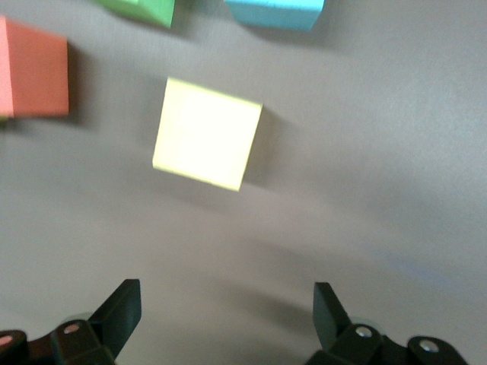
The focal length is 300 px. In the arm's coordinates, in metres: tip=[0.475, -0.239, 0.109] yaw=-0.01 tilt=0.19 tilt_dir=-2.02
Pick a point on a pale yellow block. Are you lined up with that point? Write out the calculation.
Pale yellow block: pixel (208, 125)
Where the gripper would land: (244, 220)
Error right in the image ~ -0.018 m
Error up in the image ~ 0.091 m
Image right, in the arm's axes = (cos(yaw), sin(yaw)) = (cos(-0.01), sin(-0.01)) = (1.000, -0.010)
Image up, in the arm's axes = (-sin(yaw), cos(yaw)) = (0.010, 1.000)
Move = error right * image right + error up * image up = -0.018 * (1.000, -0.010) + 0.091 * (0.010, 1.000) = (-0.017, 0.091) m
New position = tip + move = (0.475, -0.239) + (-0.017, 0.091) = (0.458, -0.148) m
Length of the move = sqrt((-0.017)**2 + 0.091**2) = 0.093 m
Lined up (within 0.02 m)? 0.093 >= 0.02, so no
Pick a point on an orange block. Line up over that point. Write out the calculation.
Orange block: pixel (33, 53)
Where the gripper would land: (244, 220)
Error right in the image ~ -0.152 m
Error up in the image ~ 0.143 m
Image right, in the arm's axes = (cos(yaw), sin(yaw)) = (cos(-0.01), sin(-0.01)) = (1.000, -0.010)
Image up, in the arm's axes = (-sin(yaw), cos(yaw)) = (0.010, 1.000)
Move = error right * image right + error up * image up = -0.152 * (1.000, -0.010) + 0.143 * (0.010, 1.000) = (-0.151, 0.145) m
New position = tip + move = (0.475, -0.239) + (-0.151, 0.145) = (0.324, -0.094) m
Length of the move = sqrt((-0.151)**2 + 0.145**2) = 0.209 m
Lined up to begin with (within 0.02 m)? 0.209 >= 0.02, so no
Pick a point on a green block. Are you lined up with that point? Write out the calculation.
Green block: pixel (157, 11)
Where the gripper would land: (244, 220)
Error right in the image ~ -0.057 m
Error up in the image ~ 0.169 m
Image right, in the arm's axes = (cos(yaw), sin(yaw)) = (cos(-0.01), sin(-0.01)) = (1.000, -0.010)
Image up, in the arm's axes = (-sin(yaw), cos(yaw)) = (0.010, 1.000)
Move = error right * image right + error up * image up = -0.057 * (1.000, -0.010) + 0.169 * (0.010, 1.000) = (-0.055, 0.170) m
New position = tip + move = (0.475, -0.239) + (-0.055, 0.170) = (0.420, -0.069) m
Length of the move = sqrt((-0.055)**2 + 0.170**2) = 0.179 m
Lined up (within 0.02 m)? 0.179 >= 0.02, so no
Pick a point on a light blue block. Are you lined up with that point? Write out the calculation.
Light blue block: pixel (293, 14)
Where the gripper would land: (244, 220)
Error right in the image ~ 0.037 m
Error up in the image ~ 0.160 m
Image right, in the arm's axes = (cos(yaw), sin(yaw)) = (cos(-0.01), sin(-0.01)) = (1.000, -0.010)
Image up, in the arm's axes = (-sin(yaw), cos(yaw)) = (0.010, 1.000)
Move = error right * image right + error up * image up = 0.037 * (1.000, -0.010) + 0.160 * (0.010, 1.000) = (0.039, 0.160) m
New position = tip + move = (0.475, -0.239) + (0.039, 0.160) = (0.514, -0.079) m
Length of the move = sqrt(0.039**2 + 0.160**2) = 0.165 m
Lined up (within 0.02 m)? 0.165 >= 0.02, so no
